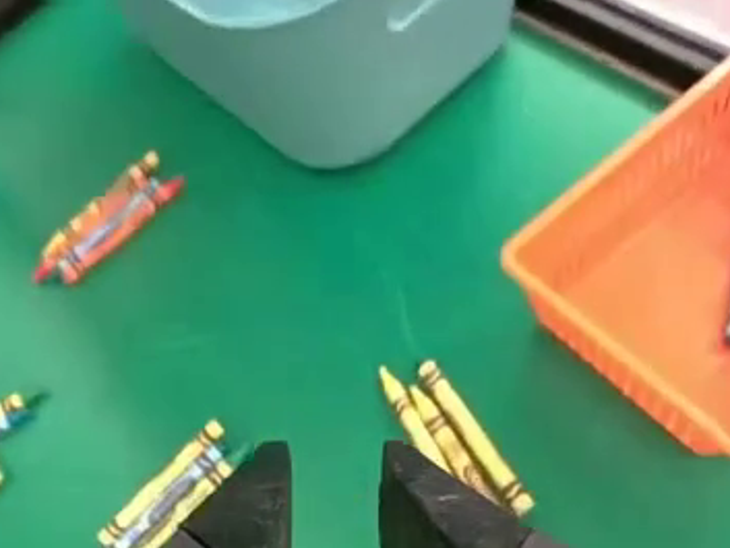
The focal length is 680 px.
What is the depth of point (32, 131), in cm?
46.8
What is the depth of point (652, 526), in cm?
26.0
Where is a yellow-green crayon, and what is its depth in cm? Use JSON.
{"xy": [211, 435], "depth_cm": 32.7}
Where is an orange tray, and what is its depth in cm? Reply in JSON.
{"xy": [621, 263], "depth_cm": 30.2}
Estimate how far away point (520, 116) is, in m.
0.355
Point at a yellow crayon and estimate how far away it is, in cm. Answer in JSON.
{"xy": [449, 408], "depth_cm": 29.6}
